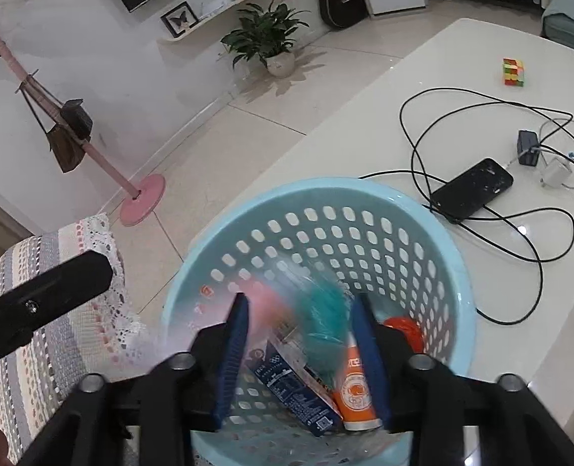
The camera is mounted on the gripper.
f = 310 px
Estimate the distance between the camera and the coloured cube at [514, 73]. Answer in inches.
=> The depth is 21.1 inches.
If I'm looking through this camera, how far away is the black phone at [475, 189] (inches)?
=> Its depth is about 18.3 inches.
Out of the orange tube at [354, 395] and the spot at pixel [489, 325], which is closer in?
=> The orange tube at [354, 395], it seems.
